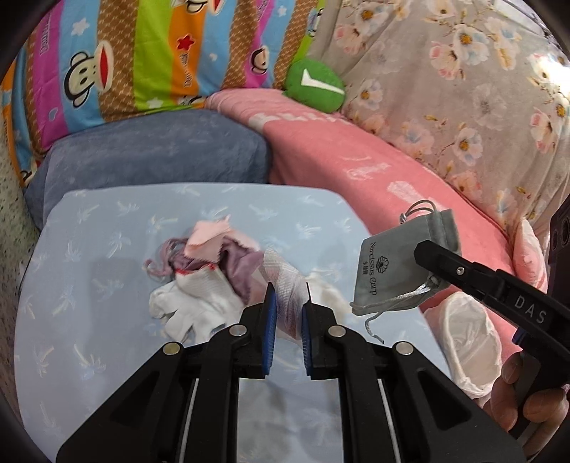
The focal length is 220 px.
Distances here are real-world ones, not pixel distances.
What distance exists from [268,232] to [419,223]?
0.831 ft

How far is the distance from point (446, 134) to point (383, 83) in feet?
1.32

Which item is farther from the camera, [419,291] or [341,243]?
[341,243]

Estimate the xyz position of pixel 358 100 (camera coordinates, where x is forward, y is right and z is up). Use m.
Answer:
(0.989, 0.369, 0.714)

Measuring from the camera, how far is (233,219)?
0.35 metres

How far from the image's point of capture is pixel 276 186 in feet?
1.52

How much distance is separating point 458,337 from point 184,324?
62.3cm

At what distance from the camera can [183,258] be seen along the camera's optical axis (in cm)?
23.3

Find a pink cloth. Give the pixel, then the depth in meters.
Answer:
[210, 240], 0.242 meters

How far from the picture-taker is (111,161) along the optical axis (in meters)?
0.37

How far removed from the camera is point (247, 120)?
695mm

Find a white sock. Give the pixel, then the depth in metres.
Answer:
(192, 306), 0.215 metres

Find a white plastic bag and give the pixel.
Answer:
(470, 346)

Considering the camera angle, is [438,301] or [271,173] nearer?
[438,301]

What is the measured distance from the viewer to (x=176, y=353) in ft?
0.20

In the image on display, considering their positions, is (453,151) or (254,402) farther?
(453,151)

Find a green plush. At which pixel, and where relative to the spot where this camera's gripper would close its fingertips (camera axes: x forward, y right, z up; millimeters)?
(314, 86), offset (834, 127, 808)

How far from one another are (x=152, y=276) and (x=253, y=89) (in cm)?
96.3

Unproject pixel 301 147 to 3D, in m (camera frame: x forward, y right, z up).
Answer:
(0.601, 0.033, 0.246)

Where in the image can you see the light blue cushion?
(89, 321)

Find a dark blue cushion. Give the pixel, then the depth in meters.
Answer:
[153,160], 0.436 meters

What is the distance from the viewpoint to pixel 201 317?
211 millimetres

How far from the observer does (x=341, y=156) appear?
595 millimetres
